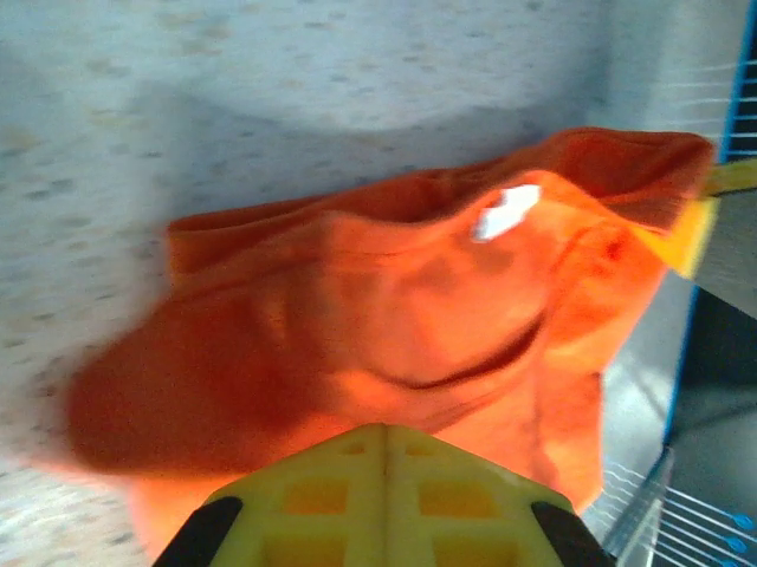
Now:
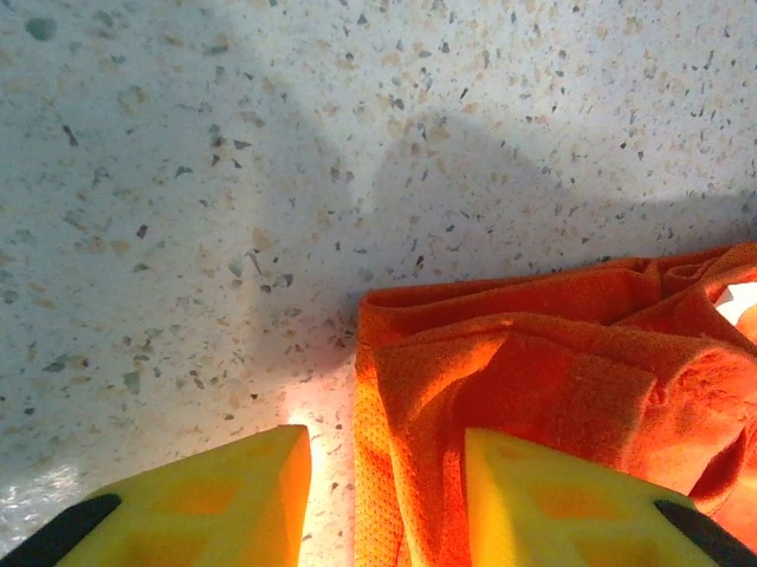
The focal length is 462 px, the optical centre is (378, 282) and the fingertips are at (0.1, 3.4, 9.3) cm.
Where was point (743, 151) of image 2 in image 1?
[517, 73]
